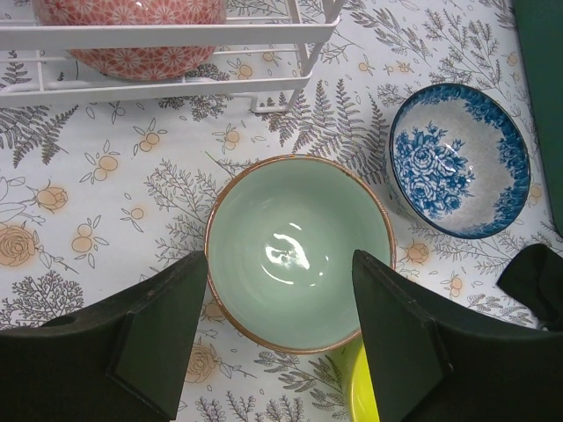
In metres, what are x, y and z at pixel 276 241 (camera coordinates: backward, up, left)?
(-0.251, -0.019, 0.004)

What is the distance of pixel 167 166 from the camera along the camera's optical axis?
0.260 metres

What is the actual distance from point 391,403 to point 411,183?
0.224m

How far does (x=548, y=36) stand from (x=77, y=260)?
0.449 m

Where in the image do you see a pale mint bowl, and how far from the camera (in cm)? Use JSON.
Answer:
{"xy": [299, 251], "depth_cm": 25.1}

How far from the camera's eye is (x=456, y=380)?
0.061m

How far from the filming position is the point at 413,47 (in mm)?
329

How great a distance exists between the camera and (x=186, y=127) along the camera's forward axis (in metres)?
0.268

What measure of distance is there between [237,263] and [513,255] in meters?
0.257

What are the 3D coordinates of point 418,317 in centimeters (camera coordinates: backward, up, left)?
(-7.8, -2.3, -3.1)

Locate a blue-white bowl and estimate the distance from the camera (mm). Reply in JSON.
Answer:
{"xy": [459, 158], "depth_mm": 298}

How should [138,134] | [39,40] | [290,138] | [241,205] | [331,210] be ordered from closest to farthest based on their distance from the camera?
[39,40]
[241,205]
[331,210]
[138,134]
[290,138]

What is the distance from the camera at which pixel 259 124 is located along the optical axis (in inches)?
11.08

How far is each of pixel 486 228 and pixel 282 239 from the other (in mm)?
149

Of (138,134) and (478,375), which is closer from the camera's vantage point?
(478,375)

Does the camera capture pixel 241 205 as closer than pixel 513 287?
Yes

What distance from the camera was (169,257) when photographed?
0.819ft

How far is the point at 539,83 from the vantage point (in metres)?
0.334

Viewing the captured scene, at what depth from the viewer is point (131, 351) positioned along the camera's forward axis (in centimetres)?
7.7
